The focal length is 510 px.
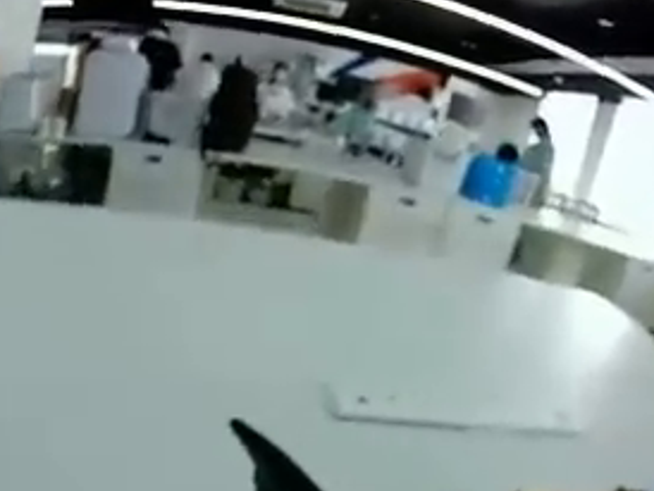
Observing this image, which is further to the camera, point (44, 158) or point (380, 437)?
point (44, 158)

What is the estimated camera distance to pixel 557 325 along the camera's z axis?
77.3 cm

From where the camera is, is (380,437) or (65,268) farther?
(65,268)

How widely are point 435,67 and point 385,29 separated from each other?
0.793 m

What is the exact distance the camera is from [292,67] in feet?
19.614

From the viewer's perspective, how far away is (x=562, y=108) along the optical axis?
232.78 inches

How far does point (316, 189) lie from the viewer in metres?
4.695

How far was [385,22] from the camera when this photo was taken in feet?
19.266

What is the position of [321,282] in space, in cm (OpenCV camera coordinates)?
(-0.8, 5.2, 72.3)

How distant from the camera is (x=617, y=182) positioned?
5012 millimetres

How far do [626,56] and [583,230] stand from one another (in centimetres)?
275.5

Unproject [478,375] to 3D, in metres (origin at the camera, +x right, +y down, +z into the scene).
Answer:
(0.170, 0.142, 0.534)

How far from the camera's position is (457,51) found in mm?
6034

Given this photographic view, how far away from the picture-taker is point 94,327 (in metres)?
0.471

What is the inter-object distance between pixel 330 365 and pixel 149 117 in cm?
200.1

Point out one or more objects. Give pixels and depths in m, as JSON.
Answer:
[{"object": "flat white sheet", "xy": [457, 413], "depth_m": 0.443}]

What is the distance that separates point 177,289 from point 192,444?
0.963 ft

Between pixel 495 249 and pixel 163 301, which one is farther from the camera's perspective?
pixel 495 249
